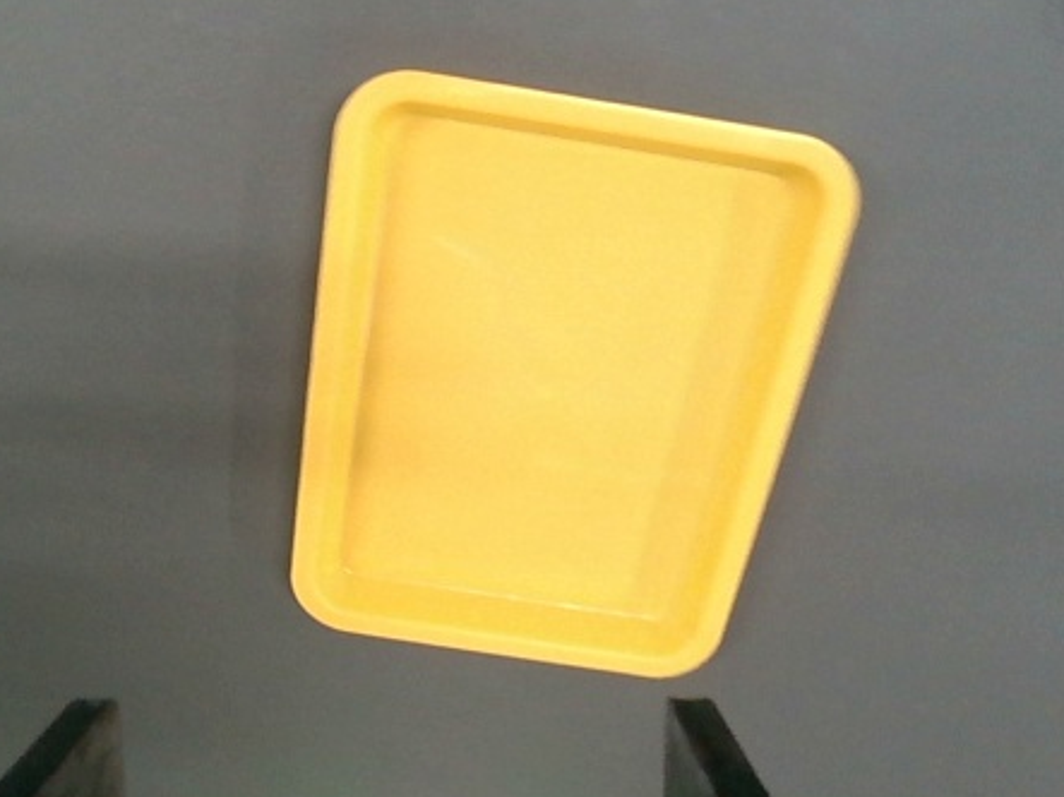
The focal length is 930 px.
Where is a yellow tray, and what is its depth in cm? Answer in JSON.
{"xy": [577, 291], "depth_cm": 51.7}
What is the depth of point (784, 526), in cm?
56.9
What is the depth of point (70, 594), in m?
0.61
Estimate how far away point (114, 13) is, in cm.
47.5
